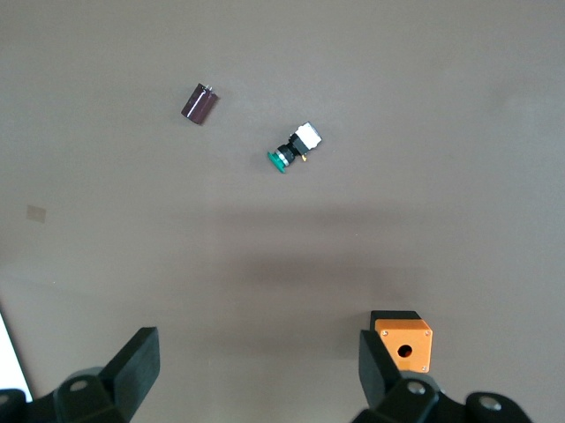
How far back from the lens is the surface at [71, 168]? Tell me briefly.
52.8cm or so.
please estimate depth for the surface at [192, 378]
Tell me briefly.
Approximately 59.0cm.
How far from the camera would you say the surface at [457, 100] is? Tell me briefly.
50.5cm from the camera.
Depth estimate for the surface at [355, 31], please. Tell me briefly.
About 48.9cm.
